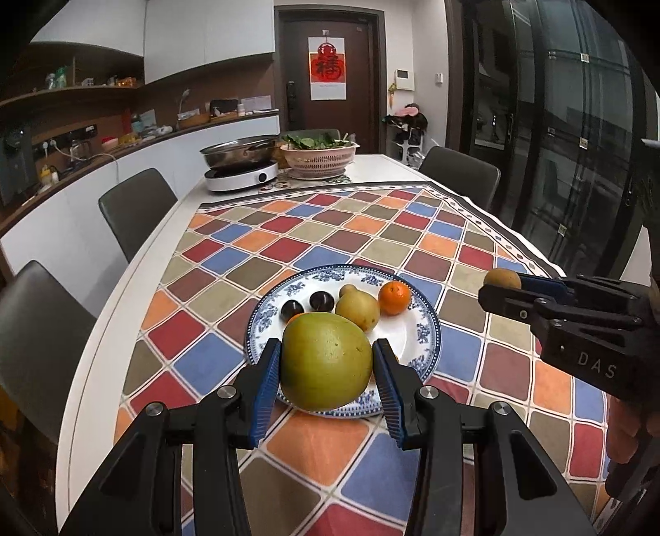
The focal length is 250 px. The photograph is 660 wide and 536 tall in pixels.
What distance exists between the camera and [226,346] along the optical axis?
269mm

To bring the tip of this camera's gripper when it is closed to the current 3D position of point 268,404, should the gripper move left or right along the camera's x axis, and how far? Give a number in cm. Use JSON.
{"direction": "left", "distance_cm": 2.1}

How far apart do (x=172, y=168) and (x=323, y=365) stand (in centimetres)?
200.4

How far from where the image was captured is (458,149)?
1.57m

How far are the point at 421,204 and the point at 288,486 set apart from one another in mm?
617

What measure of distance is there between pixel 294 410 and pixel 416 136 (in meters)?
2.23

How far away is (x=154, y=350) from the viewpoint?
259mm

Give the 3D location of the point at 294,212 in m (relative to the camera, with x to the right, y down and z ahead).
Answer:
(-0.073, -0.151, 0.551)

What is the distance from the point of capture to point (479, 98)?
1290mm

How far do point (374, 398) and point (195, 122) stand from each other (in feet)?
6.97

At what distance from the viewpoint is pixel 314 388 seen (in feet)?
0.31

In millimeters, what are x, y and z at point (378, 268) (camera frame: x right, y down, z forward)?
(78, -18, 376)

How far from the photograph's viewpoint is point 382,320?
0.29 metres

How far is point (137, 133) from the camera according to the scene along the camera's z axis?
136.6 cm

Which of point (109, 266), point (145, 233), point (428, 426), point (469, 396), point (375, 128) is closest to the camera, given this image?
point (428, 426)

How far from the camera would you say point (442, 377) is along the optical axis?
227mm

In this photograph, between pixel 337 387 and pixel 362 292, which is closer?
pixel 337 387

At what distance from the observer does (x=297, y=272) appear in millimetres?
375

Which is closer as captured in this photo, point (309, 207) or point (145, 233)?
point (309, 207)

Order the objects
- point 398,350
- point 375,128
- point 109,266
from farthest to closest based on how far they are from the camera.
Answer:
point 375,128 → point 109,266 → point 398,350

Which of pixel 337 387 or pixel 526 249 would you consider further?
pixel 526 249

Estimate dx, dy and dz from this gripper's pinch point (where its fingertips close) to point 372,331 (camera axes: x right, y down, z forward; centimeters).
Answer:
(5.1, 2.2, 14.7)

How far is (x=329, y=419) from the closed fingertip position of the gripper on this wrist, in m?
0.11

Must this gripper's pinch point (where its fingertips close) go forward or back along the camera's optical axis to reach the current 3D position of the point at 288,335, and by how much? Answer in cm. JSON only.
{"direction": "back", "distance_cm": 2.6}

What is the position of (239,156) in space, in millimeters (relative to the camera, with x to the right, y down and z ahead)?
(-255, -359, 644)

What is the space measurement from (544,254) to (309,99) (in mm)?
2176

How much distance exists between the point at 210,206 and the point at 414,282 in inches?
22.38
